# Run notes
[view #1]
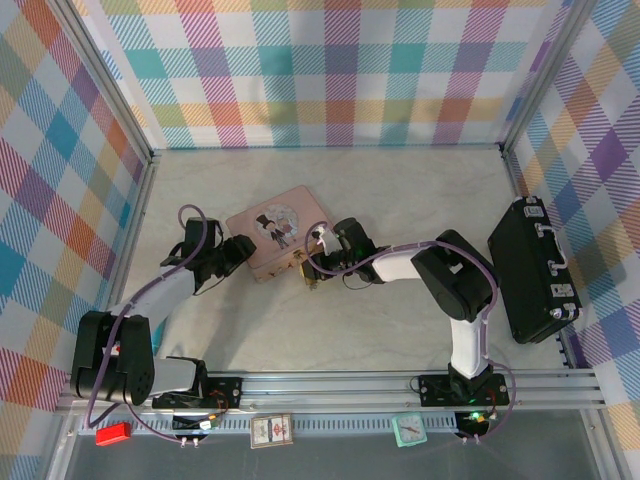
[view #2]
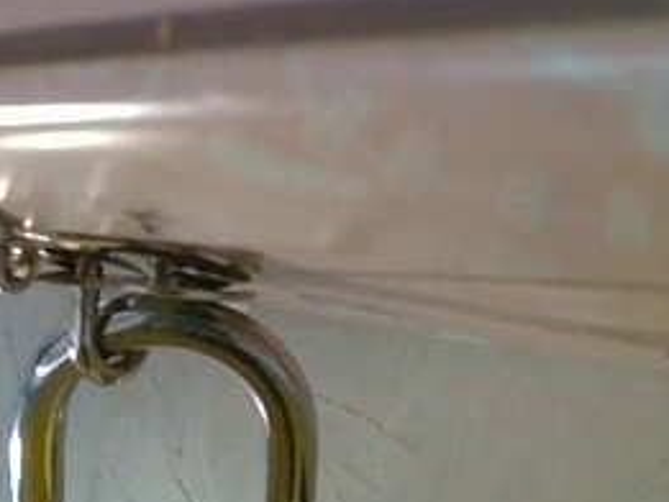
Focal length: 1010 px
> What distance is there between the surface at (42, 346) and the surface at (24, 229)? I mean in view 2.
10.9 cm
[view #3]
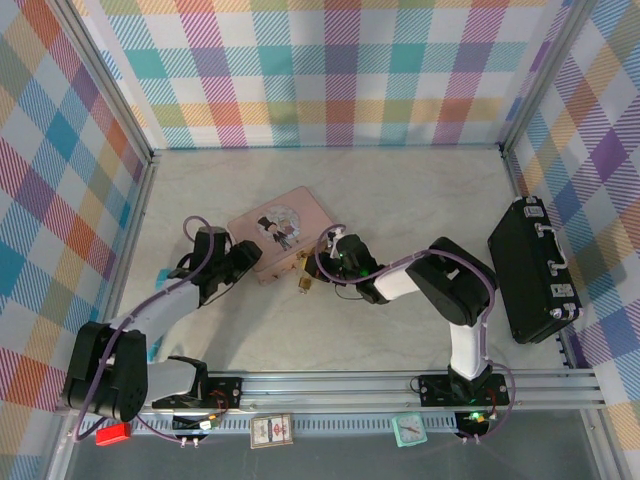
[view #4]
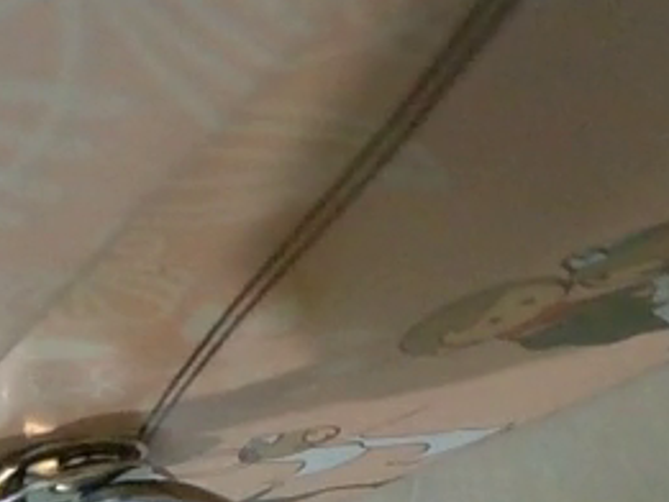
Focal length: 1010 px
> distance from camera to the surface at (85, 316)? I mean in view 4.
6.8 cm
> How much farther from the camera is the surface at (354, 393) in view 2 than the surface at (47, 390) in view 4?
5.0 cm
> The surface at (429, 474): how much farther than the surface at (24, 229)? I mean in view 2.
5.7 cm
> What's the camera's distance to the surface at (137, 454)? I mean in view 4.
9.7 cm
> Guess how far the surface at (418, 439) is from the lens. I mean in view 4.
11.7 cm
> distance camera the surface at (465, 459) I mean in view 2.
11.7 cm
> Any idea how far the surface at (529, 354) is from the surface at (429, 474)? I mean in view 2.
1.8 cm
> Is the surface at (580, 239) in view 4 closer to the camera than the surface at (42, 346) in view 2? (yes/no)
yes
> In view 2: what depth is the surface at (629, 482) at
10.5 cm
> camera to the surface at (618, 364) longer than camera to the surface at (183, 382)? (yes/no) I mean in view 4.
yes
